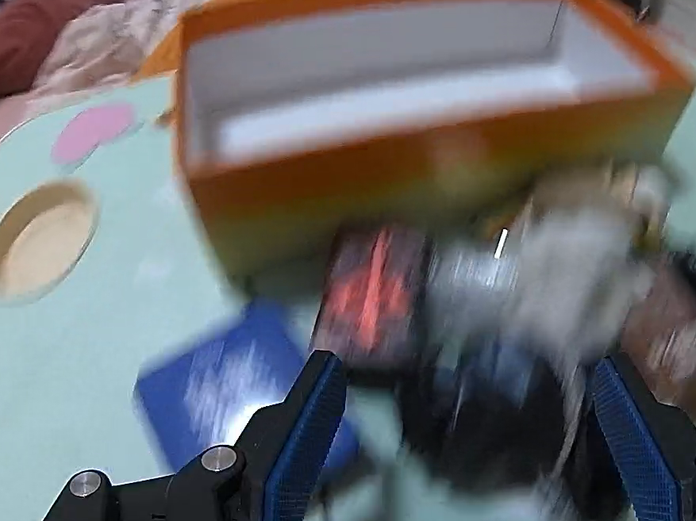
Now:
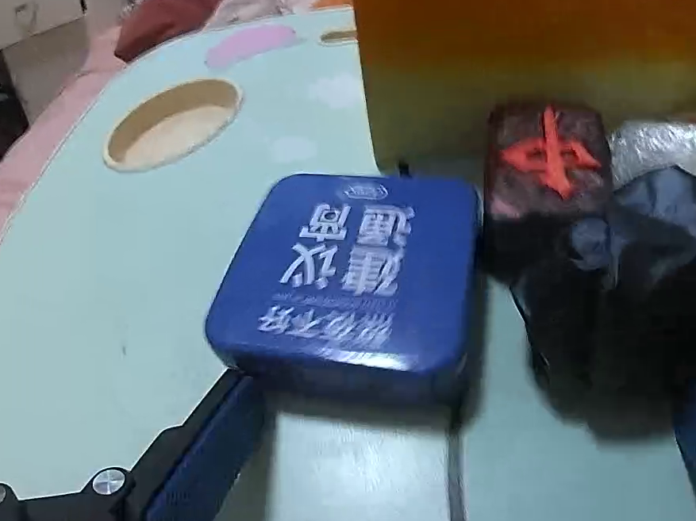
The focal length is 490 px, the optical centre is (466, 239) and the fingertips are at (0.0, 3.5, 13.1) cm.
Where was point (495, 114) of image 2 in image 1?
[336, 237]
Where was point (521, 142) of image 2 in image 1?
[349, 283]
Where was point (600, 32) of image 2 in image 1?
[426, 156]
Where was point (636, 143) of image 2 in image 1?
[453, 275]
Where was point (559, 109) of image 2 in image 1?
[390, 236]
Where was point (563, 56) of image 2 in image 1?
[395, 178]
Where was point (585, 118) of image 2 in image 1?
[412, 245]
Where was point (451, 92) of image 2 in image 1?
[291, 222]
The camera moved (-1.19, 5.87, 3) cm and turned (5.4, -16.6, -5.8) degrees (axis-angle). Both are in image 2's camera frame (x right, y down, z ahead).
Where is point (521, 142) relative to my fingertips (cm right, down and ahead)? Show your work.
In image 1: (349, 283)
Lens distortion: small
With the camera's turn undone = (349, 283) rotated by (-5.4, 16.6, 5.8) degrees = (486, 324)
Parallax in y = 324 - 142 = 182 px
Pixels from centre = 324 - 239 = 85 px
Depth = (focal length * move down - pixels from centre * move ahead) / parallax = (490 * 5.87 - 85 * 3) / 182 = (2876.3 - 255) / 182 = 2621.3 / 182 = 14.4 cm
Right of the camera = (x - centre x) * depth / focal length = (521 - 466) * 14.4 / 490 = 1.6 cm
Down from the camera = (y - centre y) * depth / focal length = (142 - 239) * 14.4 / 490 = -2.9 cm
Offset = (right, down, depth) - fingertips = (1.6, -2.9, 14.4) - (0.0, 3.5, 13.1) = (1.6, -6.4, 1.3) cm
Would the fingertips close on that exact spot? no
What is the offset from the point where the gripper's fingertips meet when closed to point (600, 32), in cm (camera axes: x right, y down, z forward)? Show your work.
In image 1: (426, 156)
Lens distortion: too large to triangulate
Depth ~ 14.9 cm
Right of the camera ~ 4.5 cm
Down from the camera ~ -6.9 cm
Offset = (right, down, depth) - fingertips = (4.5, -6.9, 14.9) - (0.0, 3.5, 13.1) = (4.5, -10.4, 1.8) cm
Would the fingertips close on that exact spot? no
